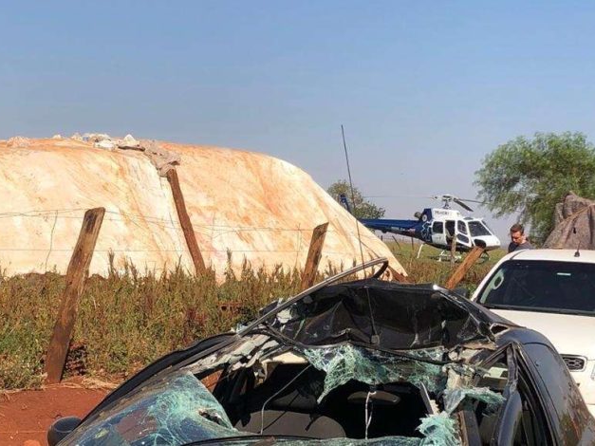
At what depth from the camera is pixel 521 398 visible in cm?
365

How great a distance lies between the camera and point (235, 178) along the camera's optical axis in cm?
2808

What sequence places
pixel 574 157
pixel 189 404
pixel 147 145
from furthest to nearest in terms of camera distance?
pixel 574 157 > pixel 147 145 > pixel 189 404

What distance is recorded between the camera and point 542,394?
3818mm

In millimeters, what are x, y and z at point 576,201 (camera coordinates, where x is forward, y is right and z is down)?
(17362, 5266, -403)

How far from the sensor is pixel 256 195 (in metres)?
28.0

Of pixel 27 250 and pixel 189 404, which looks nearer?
pixel 189 404

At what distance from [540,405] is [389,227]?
139ft

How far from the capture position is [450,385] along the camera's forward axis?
334 centimetres

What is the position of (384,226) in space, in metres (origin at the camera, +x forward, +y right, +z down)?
(46.04, 4.38, 0.17)

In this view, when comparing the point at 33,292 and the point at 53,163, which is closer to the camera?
the point at 33,292

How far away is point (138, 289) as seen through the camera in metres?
11.7

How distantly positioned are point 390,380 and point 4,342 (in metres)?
6.07

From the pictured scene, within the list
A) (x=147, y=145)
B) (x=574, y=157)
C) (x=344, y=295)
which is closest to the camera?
(x=344, y=295)

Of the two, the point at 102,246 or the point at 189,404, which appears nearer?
the point at 189,404

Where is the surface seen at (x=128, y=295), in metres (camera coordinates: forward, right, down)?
(11.47, -2.12, 0.91)

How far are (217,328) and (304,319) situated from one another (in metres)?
6.80

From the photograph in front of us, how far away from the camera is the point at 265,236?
2577 centimetres

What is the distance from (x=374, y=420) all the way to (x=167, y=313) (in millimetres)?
6992

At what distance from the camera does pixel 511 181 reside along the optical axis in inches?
1783

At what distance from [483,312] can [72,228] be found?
63.1 ft

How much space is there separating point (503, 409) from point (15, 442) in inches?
207

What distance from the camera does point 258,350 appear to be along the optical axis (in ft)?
13.8
